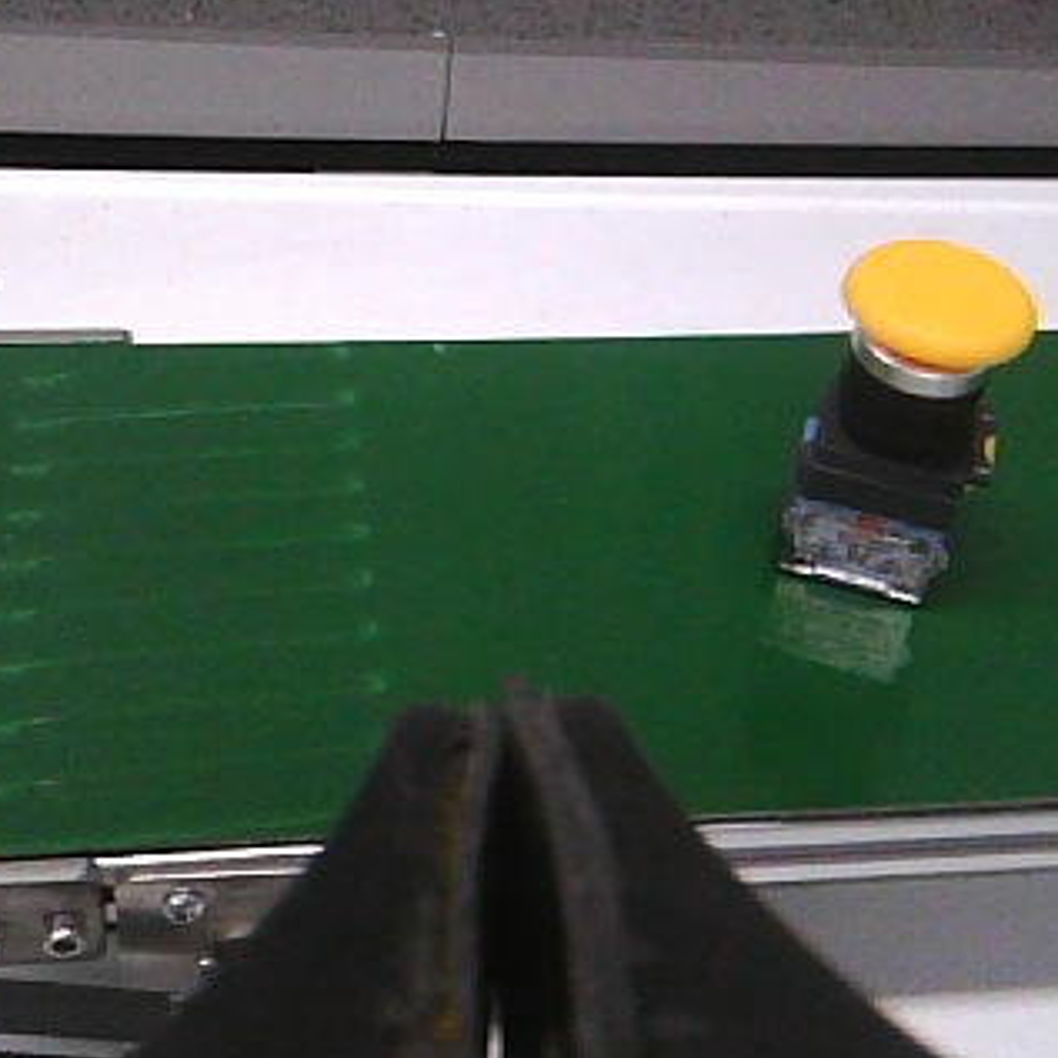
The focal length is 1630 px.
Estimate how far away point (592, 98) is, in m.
0.596
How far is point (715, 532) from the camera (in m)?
0.379
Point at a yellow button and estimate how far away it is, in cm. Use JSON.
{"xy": [936, 305], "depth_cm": 32.4}
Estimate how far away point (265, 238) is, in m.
0.563
